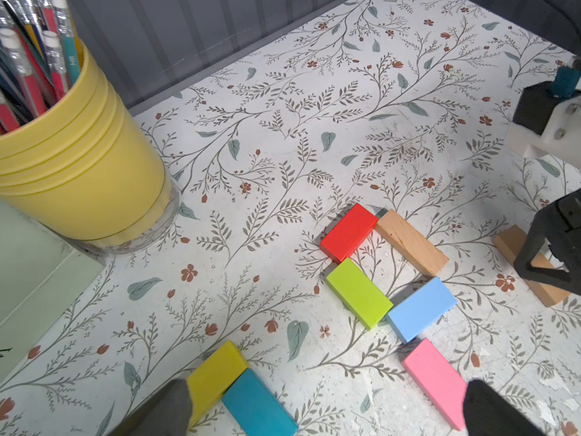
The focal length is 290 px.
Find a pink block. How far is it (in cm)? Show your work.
Pixel: (436, 383)
Edge pixels: (427, 397), (458, 372)
Size in the image = sqrt((458 - 427)^2 + (397 - 372)^2) = 40 px
Physical size ≈ 3.2 cm
Distance = focal length * physical size / size in the image = 290 * 3.2 / 40 = 23.2 cm
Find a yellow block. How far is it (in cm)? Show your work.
Pixel: (216, 377)
Edge pixels: (195, 370), (222, 396)
Size in the image = sqrt((222 - 195)^2 + (396 - 370)^2) = 37 px
Physical size ≈ 3.0 cm
Distance = focal length * physical size / size in the image = 290 * 3.0 / 37 = 23.5 cm
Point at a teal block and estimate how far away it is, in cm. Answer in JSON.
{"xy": [259, 413], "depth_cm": 22.7}
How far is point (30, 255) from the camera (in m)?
0.258
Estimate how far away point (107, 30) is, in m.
0.356
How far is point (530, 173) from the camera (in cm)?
34.3
